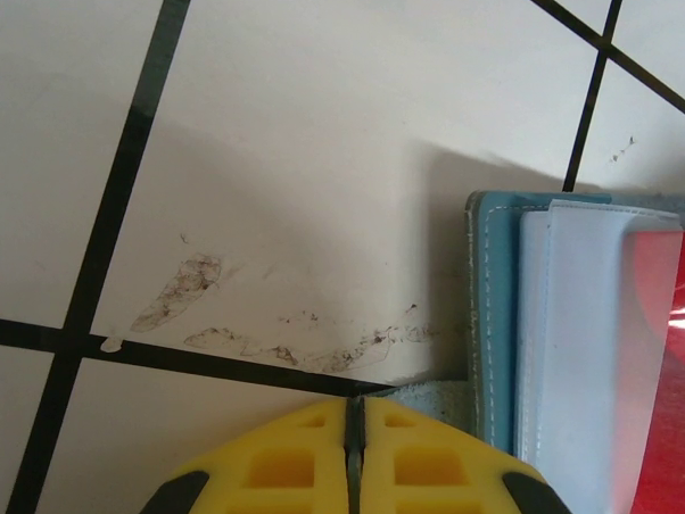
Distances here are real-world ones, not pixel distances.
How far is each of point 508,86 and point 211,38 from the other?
0.07 meters

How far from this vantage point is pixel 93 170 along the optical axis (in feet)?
0.24

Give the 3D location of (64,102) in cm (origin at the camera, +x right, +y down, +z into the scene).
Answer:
(-4.3, -2.4, 7.0)

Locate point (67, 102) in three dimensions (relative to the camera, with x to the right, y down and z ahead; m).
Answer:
(-0.043, -0.024, 0.070)

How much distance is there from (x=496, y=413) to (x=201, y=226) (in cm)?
6.8

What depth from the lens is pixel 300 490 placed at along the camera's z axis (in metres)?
0.06

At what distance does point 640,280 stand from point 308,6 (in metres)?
0.10

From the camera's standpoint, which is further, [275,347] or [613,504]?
[613,504]

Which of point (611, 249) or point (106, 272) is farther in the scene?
point (611, 249)

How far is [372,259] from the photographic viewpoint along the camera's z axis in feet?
0.31

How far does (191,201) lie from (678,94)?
14.4 cm

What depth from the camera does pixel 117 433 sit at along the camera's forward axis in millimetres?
77

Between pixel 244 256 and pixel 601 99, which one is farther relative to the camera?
pixel 601 99

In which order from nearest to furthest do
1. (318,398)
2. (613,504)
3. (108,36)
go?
(108,36) → (318,398) → (613,504)

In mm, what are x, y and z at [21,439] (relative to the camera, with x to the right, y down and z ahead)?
(-51, 29, 71)

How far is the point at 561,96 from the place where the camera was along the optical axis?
0.371 ft

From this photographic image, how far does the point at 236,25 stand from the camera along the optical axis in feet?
0.26

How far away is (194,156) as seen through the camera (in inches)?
3.09

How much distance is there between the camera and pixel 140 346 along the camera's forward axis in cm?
7.7

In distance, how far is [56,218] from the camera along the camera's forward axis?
7.1cm

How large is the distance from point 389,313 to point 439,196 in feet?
0.09

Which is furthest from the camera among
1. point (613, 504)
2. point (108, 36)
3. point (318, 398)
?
point (613, 504)
